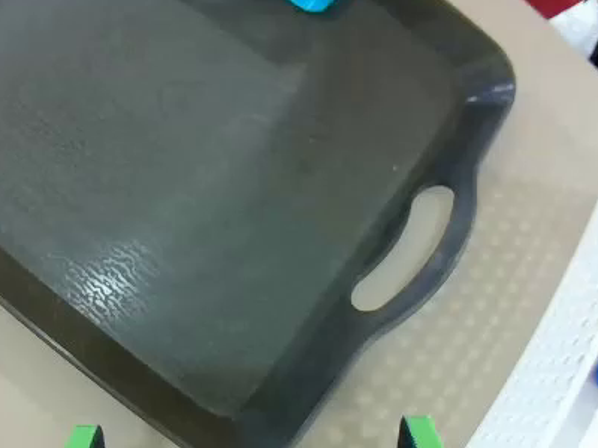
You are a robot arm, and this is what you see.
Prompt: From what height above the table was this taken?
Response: Around 26.0 cm.

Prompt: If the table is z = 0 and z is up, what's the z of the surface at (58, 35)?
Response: Around 0.0 cm.

